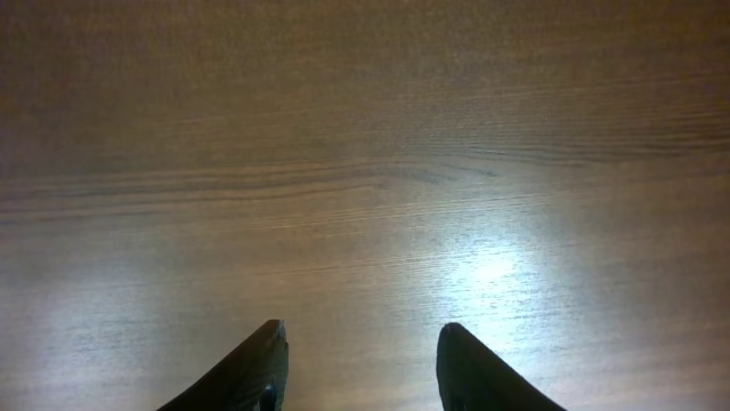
From the lens, the point at 671,249 is about 35.0 centimeters away.
From the viewpoint of this photo, the point at 656,347 is 39.3 centimeters away.
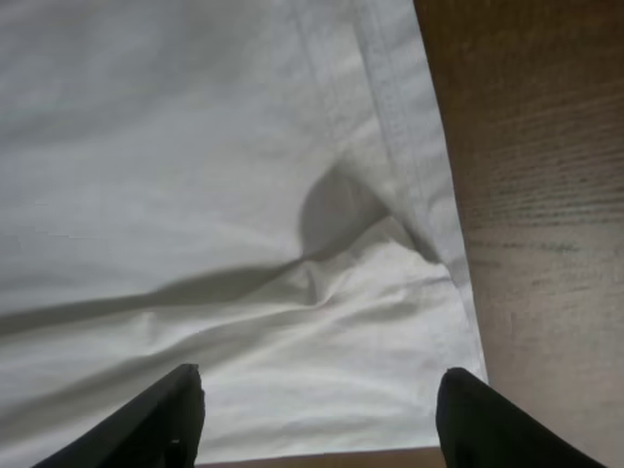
From the lens, the point at 477,177 is about 17.8 centimeters away.
From the viewpoint of this photo, the point at 247,196 is 19.4 centimeters away.
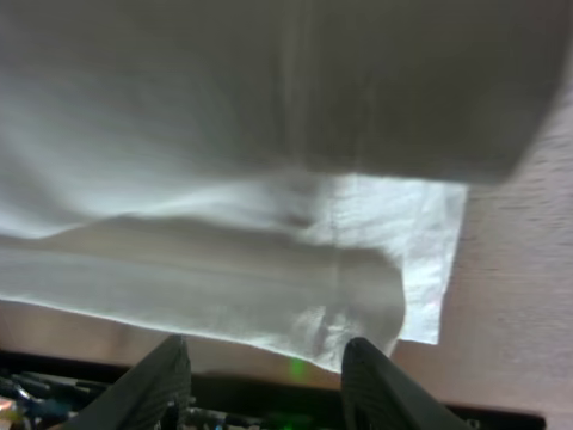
From the lens, the point at 216,222 is about 11.8 centimeters away.
From the viewpoint of this photo, the point at 425,194 is 9.7 centimeters away.
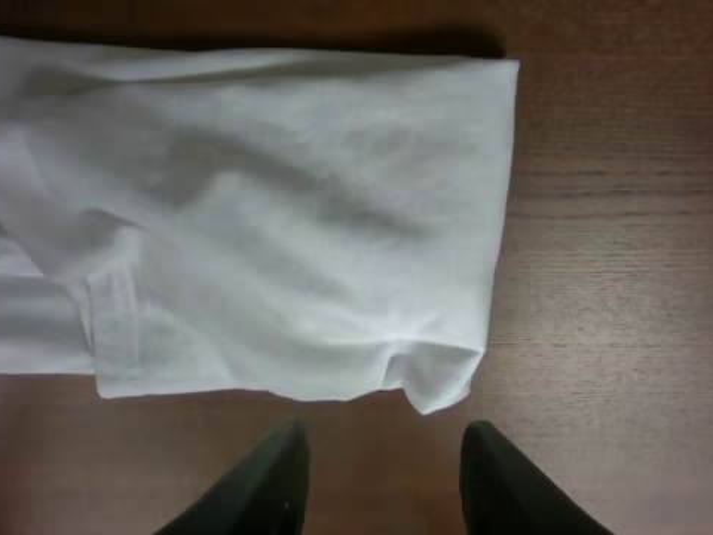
From the lens, the point at 309,164 is about 20.2 centimeters away.
From the viewpoint of this photo, the point at 706,480 is 28.9 centimeters away.
